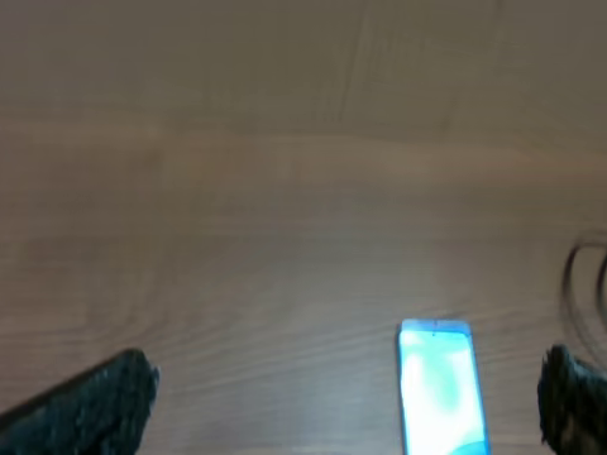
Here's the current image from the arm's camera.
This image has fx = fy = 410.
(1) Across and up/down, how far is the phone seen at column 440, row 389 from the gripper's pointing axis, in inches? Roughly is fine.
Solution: You'd move 3 inches right and 9 inches down.
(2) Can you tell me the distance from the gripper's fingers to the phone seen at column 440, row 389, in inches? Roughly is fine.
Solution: 13 inches from the fingertips.
